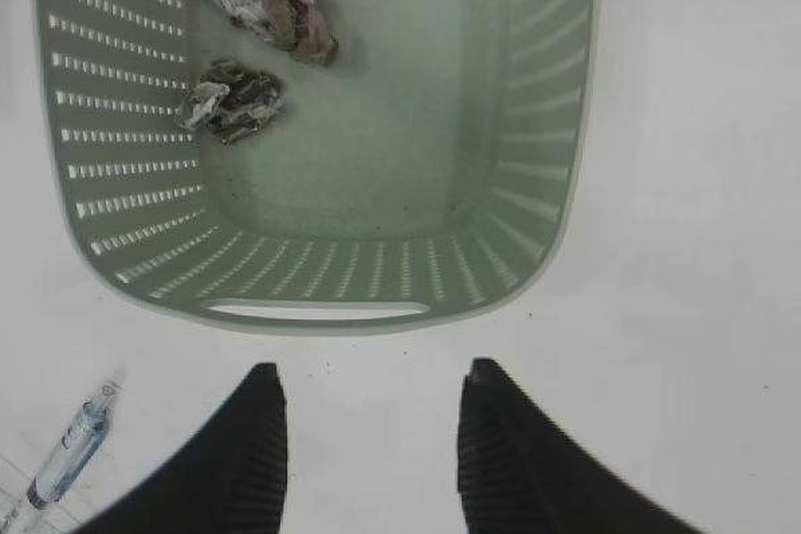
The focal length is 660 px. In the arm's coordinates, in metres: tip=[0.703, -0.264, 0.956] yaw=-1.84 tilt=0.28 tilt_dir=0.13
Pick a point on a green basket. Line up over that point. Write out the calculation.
Green basket: pixel (403, 200)
Going straight down, the gripper lands at: (400, 244)
Error right in the picture ~ 0.000 m
Error up in the picture ~ 0.016 m
Picture right, in the arm's axes = (cos(yaw), sin(yaw)) = (cos(-1.84), sin(-1.84)) = (-0.266, -0.964)
Picture up, in the arm's axes = (-sin(yaw), cos(yaw)) = (0.964, -0.266)
Move = error right * picture right + error up * picture up = 0.000 * (-0.266, -0.964) + 0.016 * (0.964, -0.266) = (0.015, -0.004) m
Target = tip + move = (0.703, -0.264) + (0.015, -0.004) = (0.718, -0.268) m
Length of the move = sqrt(0.015**2 + (-0.004)**2) = 0.016 m
Already lined up (within 0.02 m)? 0.016 < 0.02, so yes
